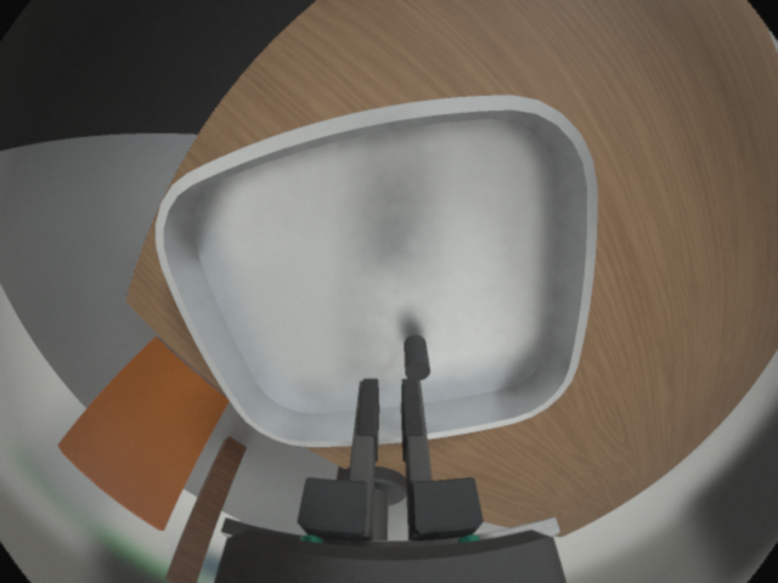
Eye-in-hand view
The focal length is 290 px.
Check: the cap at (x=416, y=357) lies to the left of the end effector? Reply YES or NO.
NO

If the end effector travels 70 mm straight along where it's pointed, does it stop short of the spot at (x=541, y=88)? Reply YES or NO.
YES

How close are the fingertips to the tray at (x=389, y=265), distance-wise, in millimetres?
roughly 93 mm

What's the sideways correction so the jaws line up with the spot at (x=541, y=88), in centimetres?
For the spot at (x=541, y=88): 9.6 cm right.

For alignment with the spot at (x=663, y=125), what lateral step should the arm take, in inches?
8.7 in right, roughly.

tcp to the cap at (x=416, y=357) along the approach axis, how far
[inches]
Around 2.5 in forward.

